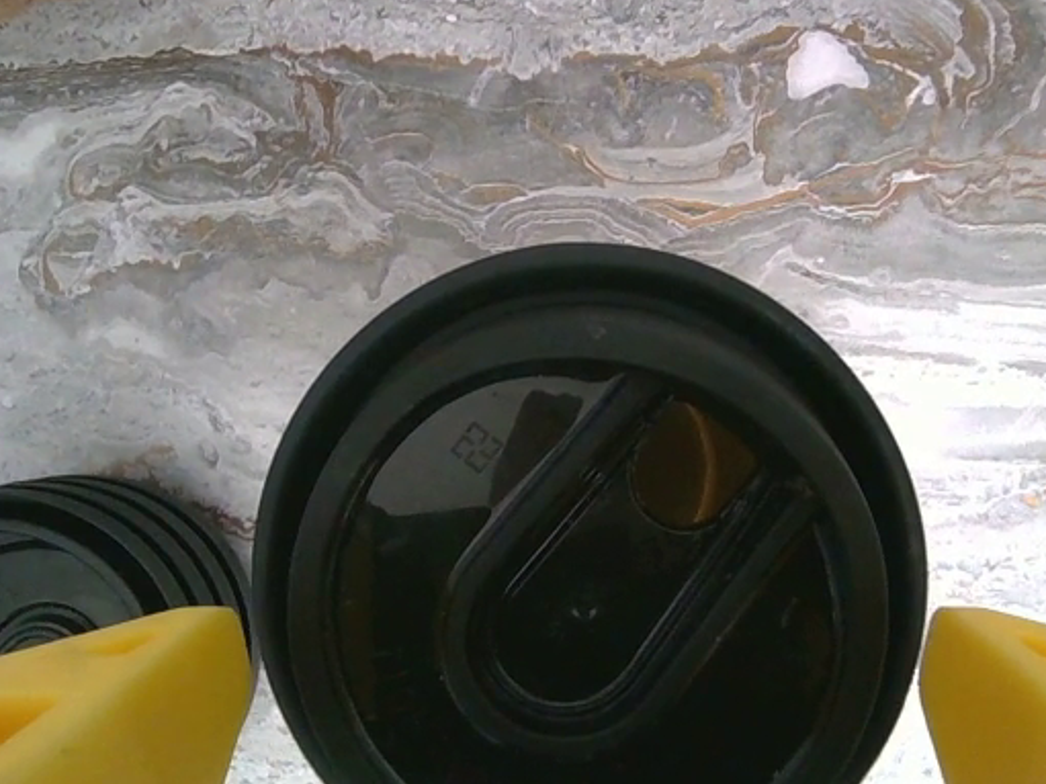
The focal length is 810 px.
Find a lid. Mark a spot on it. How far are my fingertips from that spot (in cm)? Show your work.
Where the fingertips would meet: at (582, 653), depth ≈ 9.3 cm
Lid: at (590, 549), depth ≈ 9.9 cm
Ahead = object depth − fingertip depth = 9.9 − 9.3 = 0.6 cm
Right of the fingertips ≈ 0.1 cm
Down from the fingertips ≈ -1.1 cm
Total distance = √(ahead² + right² + down²) = √(0.6² + 0.1² + (-1.1)²) = 1.3 cm
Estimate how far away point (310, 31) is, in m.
0.22
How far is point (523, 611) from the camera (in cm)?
9.9
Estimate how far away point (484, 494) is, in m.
0.10
